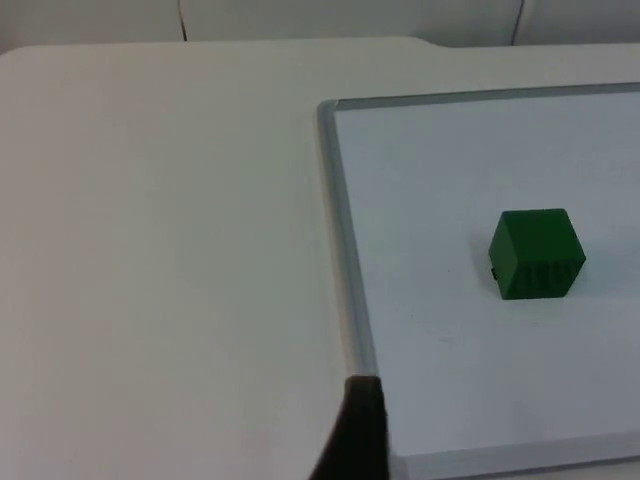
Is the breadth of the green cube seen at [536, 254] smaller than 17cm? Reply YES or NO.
YES
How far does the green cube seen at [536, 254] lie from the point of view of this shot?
44.3cm
